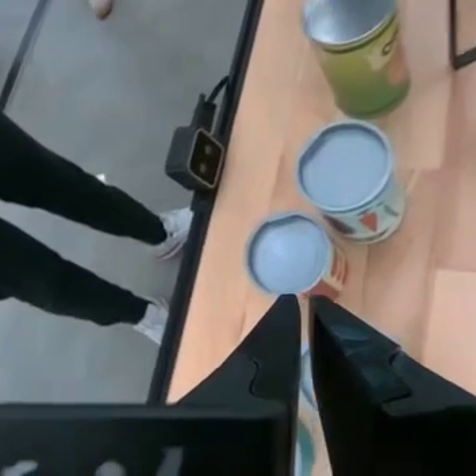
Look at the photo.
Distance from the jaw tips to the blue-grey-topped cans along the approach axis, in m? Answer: About 0.190 m
